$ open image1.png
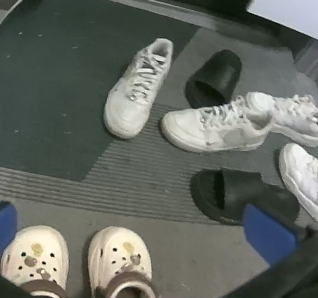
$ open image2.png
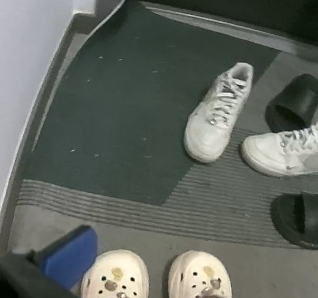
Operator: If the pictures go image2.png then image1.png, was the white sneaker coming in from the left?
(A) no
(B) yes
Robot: A
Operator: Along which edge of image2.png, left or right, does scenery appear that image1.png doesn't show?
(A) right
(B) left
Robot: B
